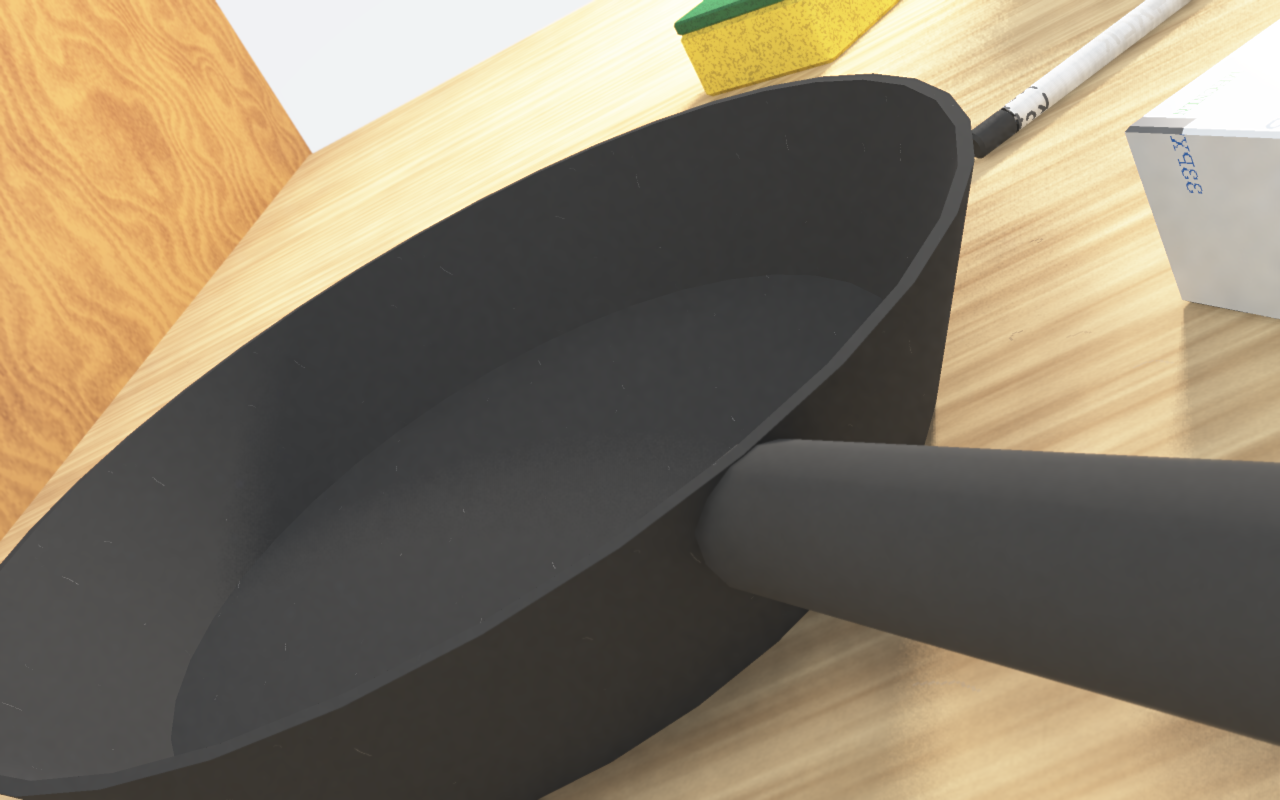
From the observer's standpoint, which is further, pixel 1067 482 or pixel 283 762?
pixel 283 762

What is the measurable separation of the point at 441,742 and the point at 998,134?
235 millimetres

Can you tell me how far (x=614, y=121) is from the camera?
1.976 ft

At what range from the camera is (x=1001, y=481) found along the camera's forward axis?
11.9 centimetres

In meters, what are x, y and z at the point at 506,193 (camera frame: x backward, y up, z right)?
(-0.375, 0.062, -0.040)

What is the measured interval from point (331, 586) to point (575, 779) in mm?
117

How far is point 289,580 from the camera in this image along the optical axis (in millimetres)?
314

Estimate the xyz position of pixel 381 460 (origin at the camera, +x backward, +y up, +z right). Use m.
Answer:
(-0.354, -0.017, -0.073)

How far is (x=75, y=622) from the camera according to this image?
290mm

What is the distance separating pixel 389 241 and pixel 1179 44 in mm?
387

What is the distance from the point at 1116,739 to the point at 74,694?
213 mm

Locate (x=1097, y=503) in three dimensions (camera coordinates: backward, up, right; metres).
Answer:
(-0.105, -0.009, 0.038)

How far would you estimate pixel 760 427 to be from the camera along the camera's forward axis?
0.565 ft

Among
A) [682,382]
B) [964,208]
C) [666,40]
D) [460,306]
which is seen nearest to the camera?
[964,208]

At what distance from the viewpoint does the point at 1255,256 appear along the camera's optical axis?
0.688 ft

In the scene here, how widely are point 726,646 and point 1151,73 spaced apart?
0.223 meters

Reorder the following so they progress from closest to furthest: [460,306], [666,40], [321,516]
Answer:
[321,516] → [460,306] → [666,40]

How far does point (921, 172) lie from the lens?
0.262 metres

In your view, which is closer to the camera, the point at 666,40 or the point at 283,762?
the point at 283,762

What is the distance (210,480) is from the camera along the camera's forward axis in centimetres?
34.3

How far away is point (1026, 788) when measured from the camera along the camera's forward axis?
0.518 ft

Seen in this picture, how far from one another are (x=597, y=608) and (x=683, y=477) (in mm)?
93

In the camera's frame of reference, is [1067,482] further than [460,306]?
No
